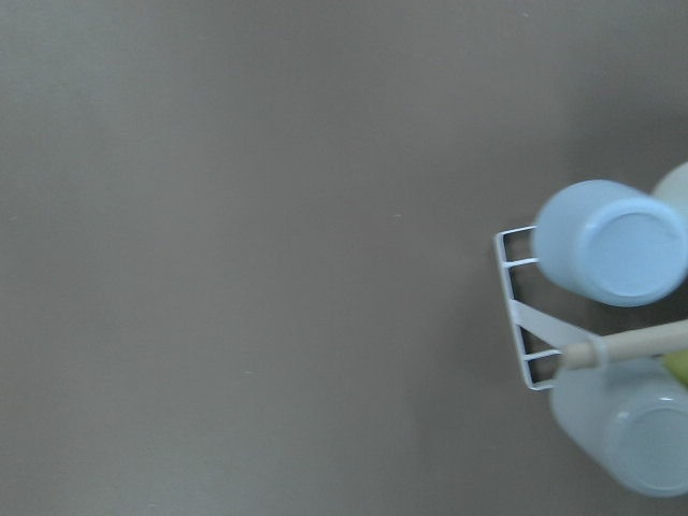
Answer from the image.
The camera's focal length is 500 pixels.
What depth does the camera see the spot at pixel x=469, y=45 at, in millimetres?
Around 414 millimetres
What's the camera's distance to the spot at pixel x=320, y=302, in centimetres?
Around 43 centimetres
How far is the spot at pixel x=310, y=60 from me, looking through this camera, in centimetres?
Around 43 centimetres
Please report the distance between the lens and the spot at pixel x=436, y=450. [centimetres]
Around 43 centimetres
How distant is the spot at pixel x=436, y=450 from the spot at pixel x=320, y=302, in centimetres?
Around 16 centimetres
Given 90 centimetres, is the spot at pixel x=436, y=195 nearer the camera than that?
Yep
